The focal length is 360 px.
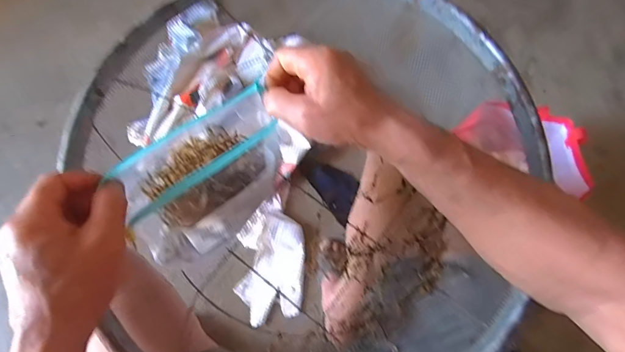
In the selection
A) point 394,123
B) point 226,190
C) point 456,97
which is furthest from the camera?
point 456,97

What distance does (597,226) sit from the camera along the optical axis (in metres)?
0.269

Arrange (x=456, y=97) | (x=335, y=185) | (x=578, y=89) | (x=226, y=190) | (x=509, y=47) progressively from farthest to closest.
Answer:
(x=509, y=47) > (x=578, y=89) > (x=335, y=185) > (x=456, y=97) > (x=226, y=190)

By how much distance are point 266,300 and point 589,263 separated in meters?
0.673

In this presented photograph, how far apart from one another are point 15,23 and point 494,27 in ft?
5.889

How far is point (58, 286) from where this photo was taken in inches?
9.10

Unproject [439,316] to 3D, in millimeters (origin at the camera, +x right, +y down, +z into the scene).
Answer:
(144, 158, 410)

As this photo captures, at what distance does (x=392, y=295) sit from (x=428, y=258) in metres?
0.062

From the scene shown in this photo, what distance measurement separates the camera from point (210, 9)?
4.395 feet

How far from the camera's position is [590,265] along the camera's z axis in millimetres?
266

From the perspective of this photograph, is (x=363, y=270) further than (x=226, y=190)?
Yes

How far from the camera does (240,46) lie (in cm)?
112.4

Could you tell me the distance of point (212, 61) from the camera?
106.9 cm

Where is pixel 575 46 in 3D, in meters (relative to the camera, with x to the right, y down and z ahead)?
(0.922, -0.454, 1.272)

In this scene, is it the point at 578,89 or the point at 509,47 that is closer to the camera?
the point at 578,89

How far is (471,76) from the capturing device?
17.79 inches

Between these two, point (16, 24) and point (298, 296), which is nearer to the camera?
point (298, 296)

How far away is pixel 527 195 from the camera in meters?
0.280

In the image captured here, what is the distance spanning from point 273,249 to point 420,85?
53.2 centimetres

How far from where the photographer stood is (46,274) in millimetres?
229

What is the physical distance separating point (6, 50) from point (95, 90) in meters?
1.227

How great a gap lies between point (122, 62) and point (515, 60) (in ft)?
4.315

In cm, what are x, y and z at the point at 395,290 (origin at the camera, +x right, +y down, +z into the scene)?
(9.9, 13.6, 43.1)
